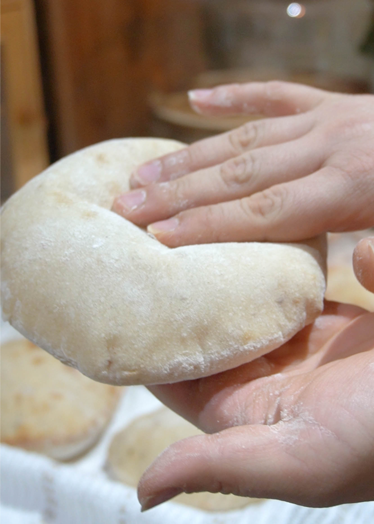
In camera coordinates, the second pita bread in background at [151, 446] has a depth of 0.67 meters.
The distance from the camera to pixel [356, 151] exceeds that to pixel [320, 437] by 0.09 meters.
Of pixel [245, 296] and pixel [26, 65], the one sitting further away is pixel [26, 65].
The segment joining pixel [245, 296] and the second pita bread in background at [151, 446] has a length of 0.27 meters.
